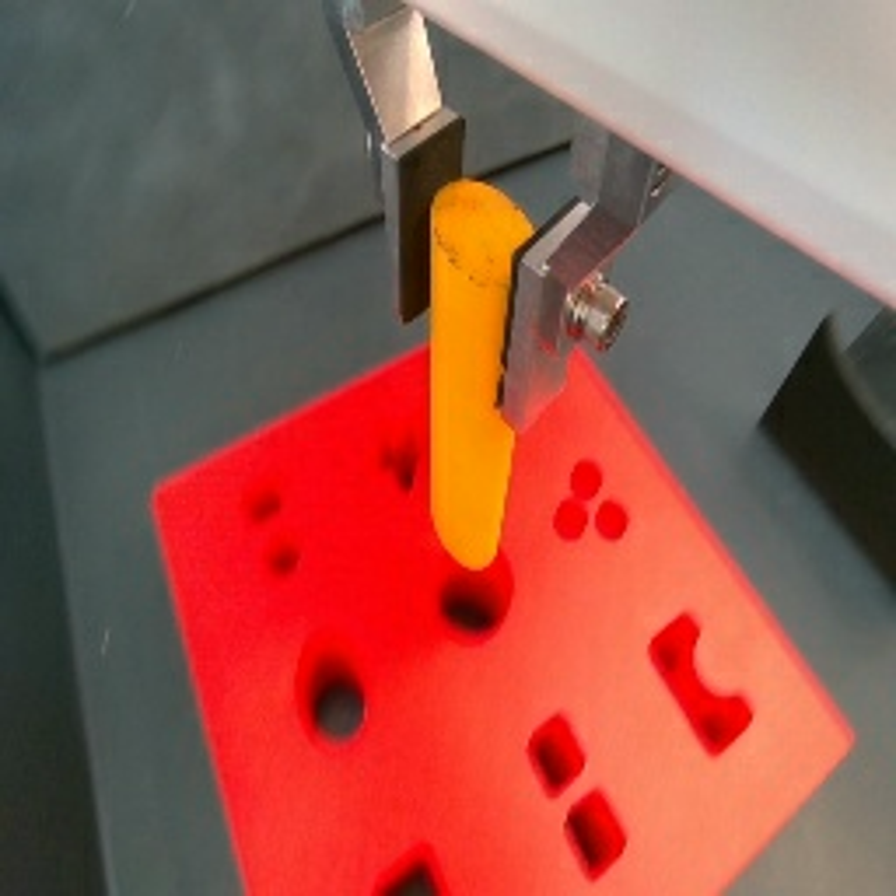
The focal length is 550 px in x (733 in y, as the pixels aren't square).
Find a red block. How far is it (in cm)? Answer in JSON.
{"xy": [607, 705], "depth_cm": 22.7}
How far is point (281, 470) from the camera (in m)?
0.271
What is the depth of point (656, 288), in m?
0.412
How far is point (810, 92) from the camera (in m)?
0.058
